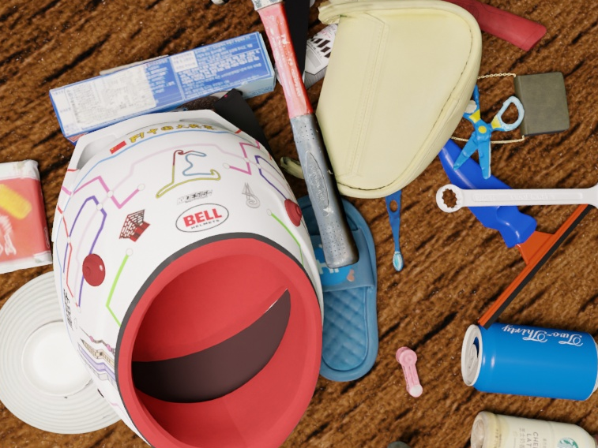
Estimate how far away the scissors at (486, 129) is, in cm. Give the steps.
Opposite edges: (512, 95), (486, 178)
True size across the view ≈ 10.0 cm
Apparent size = sqrt((512 - 486)^2 + (178 - 95)^2) = 87 px
Focal length ≈ 720 px
Depth = focal length * true size / apparent size = 720 * 10.0 / 87 = 82.8 cm
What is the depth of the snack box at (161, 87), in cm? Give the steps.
Opposite edges: (55, 115), (269, 60)
True size across the view ≈ 23.8 cm
Apparent size = sqrt((269 - 55)^2 + (115 - 60)^2) = 221 px
Depth = focal length * true size / apparent size = 720 * 23.8 / 221 = 77.5 cm
